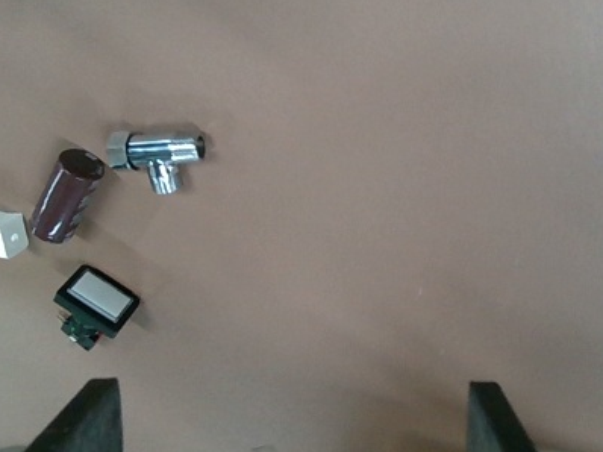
Pixel (550, 366) is less than 90 centimetres from camera, true? Answer yes or no.
Answer:
Yes.
How far off is pixel (85, 395) from pixel (218, 32)?
Answer:
24.5 centimetres.
how far apart pixel (314, 38) and pixel (152, 357)
Answer:
27.9 centimetres.
Estimate depth: pixel (314, 38).
Answer:
32.7 centimetres.
Seen from the camera, which is farther off, pixel (97, 246) or pixel (218, 32)?
Answer:
Pixel (97, 246).
